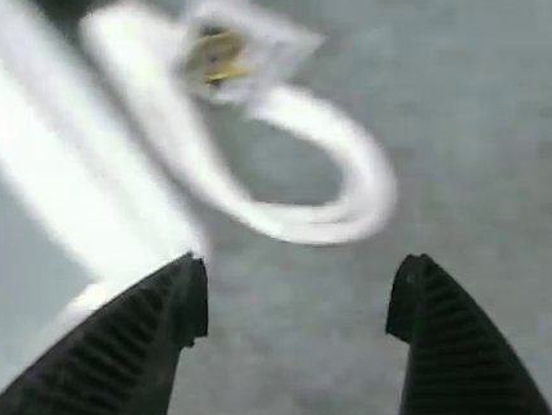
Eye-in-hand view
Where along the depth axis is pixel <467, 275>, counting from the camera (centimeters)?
19.0 centimeters
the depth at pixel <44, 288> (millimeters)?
175 millimeters
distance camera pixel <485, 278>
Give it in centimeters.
19.1 centimeters
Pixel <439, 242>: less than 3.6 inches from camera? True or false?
False
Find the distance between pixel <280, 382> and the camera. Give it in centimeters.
19.7 centimeters
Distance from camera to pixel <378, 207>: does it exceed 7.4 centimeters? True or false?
True
